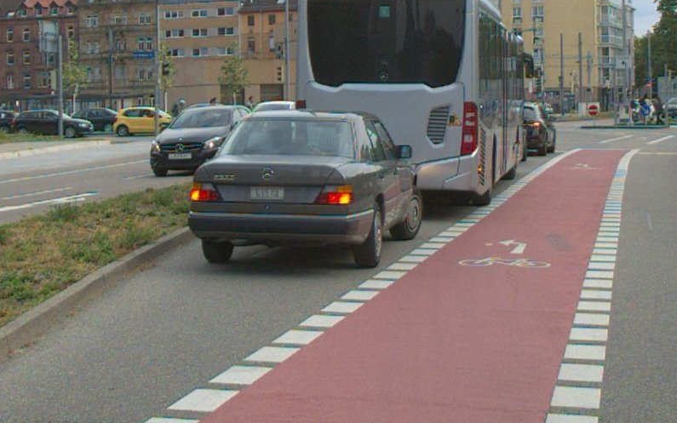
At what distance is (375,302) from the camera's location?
10777 millimetres

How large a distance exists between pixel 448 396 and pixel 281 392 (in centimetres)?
89

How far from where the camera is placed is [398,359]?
8.40 m

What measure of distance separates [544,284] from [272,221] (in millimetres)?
2440

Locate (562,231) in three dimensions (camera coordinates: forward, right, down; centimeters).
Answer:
(1699, 275, 23)

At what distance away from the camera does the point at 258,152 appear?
43.2ft

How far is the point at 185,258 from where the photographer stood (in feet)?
45.0

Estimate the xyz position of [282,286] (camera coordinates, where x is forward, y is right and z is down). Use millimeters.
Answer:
(11809, -481, 605)

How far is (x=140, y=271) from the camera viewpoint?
12.5 meters

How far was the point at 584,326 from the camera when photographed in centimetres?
978

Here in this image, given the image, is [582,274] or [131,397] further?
[582,274]

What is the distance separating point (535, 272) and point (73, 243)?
479 cm

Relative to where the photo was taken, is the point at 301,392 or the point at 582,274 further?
the point at 582,274

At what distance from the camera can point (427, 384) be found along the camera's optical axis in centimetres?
768

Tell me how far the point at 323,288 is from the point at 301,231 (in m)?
0.79

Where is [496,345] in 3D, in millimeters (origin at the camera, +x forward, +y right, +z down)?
(8961, 1016, 820)

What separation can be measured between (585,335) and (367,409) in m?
2.85

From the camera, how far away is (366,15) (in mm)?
18530

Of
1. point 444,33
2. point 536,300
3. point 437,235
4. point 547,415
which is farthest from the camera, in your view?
point 444,33

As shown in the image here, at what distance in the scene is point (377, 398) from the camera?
23.8ft

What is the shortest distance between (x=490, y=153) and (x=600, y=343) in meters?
11.0

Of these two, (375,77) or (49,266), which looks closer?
(49,266)

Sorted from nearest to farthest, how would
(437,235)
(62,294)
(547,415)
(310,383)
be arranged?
1. (547,415)
2. (310,383)
3. (62,294)
4. (437,235)
